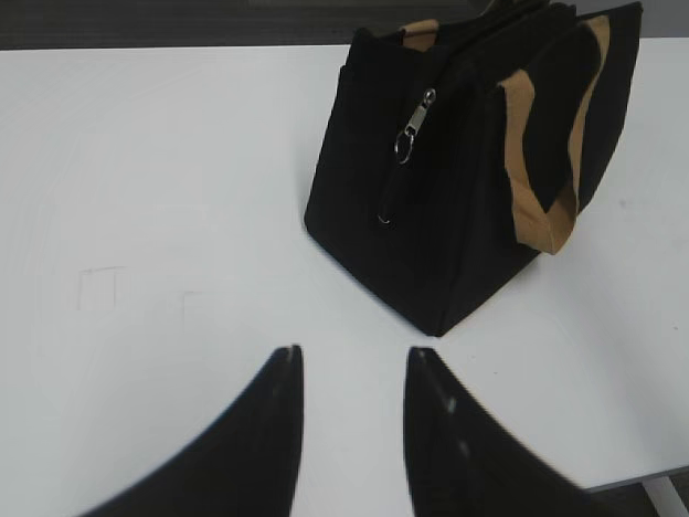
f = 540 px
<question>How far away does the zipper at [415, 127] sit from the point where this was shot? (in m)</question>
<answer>Somewhere near 0.311 m.</answer>
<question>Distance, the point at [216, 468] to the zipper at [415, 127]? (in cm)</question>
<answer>Roughly 26.5 cm.</answer>
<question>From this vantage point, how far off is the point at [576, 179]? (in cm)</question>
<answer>37.1 cm, roughly.</answer>
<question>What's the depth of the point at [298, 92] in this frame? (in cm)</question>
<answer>Somewhere near 61.4 cm.</answer>
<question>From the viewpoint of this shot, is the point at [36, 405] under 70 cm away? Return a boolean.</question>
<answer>True</answer>
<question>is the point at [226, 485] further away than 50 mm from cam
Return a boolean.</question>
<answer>True</answer>
